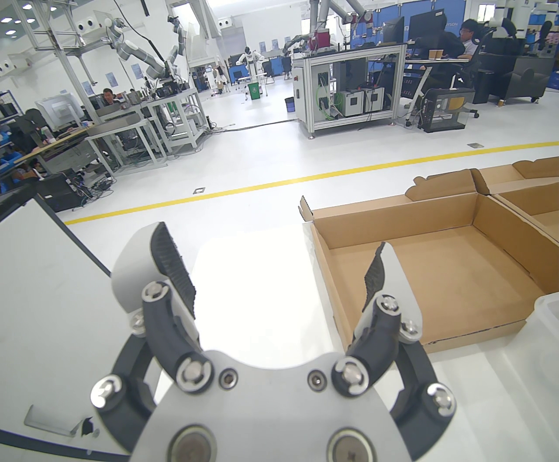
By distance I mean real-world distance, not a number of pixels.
The direct distance between the point at (130,268) and the point at (132,44) works out to 3.845m.
The vector from the point at (200,193) to the point at (345,97) has a length of 2.167m.
A string stretched from the point at (94,294) to the point at (416,381) would measure 0.650m.
Measured from the camera, the farther of the point at (200,193) and the point at (130,268) is the point at (200,193).
The distance from the camera to the point at (345,97) is 2.587m.
